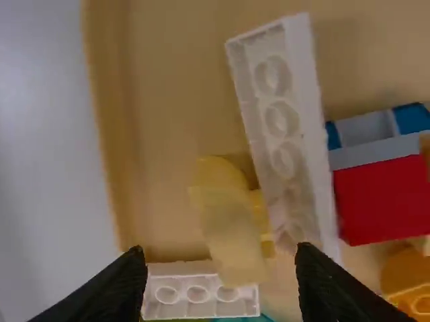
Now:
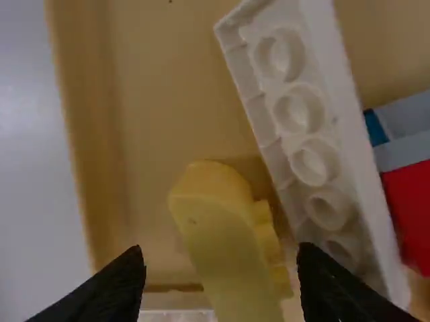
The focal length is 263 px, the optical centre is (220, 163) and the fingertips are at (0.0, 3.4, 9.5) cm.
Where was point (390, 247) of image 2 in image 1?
[331, 225]
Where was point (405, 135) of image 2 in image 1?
[354, 145]
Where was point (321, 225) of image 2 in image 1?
[287, 207]
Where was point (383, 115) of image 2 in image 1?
[341, 127]
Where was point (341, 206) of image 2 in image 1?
[301, 195]
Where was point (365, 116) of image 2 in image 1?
[327, 128]
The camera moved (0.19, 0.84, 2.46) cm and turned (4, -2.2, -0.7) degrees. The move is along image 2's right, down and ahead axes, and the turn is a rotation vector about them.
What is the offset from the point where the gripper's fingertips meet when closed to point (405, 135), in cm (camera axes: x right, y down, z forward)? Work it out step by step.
In image 1: (354, 145)
Lens distortion: small
Without the rotation = (354, 145) rotated by (-4, 2.2, 0.7) degrees = (367, 165)
Shift in x = 367 - 405 = -38 px
Pixels from centre = 367 - 220 = 147 px
Depth = (focal length * move right - pixels from centre * move ahead) / shift = (263 * 0.19 - 147 * 2.46) / (-38) = (49.97 - 361.62) / (-38) = -311.65 / (-38) = 8.2 cm
Right of the camera = (x - centre x) * depth / focal length = (405 - 220) * 8.2 / 263 = 5.8 cm
Down from the camera = (y - centre y) * depth / focal length = (135 - 163) * 8.2 / 263 = -0.9 cm
Offset = (right, down, depth) - fingertips = (5.8, -0.9, 8.2) - (0.0, 3.4, 9.5) = (5.8, -4.3, -1.3) cm
Between the fingers? no
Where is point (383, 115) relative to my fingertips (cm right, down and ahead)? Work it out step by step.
In image 1: (341, 127)
Lens distortion: small
Without the rotation = (341, 127) rotated by (-4, 2.2, 0.7) degrees = (353, 147)
Shift in y = 147 - 115 = 32 px
Pixels from centre = 147 - 163 = -16 px
Depth = (focal length * move down - pixels from centre * move ahead) / shift = (263 * 0.84 - (-16) * 2.46) / 32 = (220.92 - (-39.36)) / 32 = 260.28 / 32 = 8.1 cm
Right of the camera = (x - centre x) * depth / focal length = (383 - 220) * 8.1 / 263 = 5.0 cm
Down from the camera = (y - centre y) * depth / focal length = (115 - 163) * 8.1 / 263 = -1.5 cm
Offset = (right, down, depth) - fingertips = (5.0, -1.5, 8.1) - (0.0, 3.4, 9.5) = (5.0, -4.9, -1.4) cm
Between the fingers? no
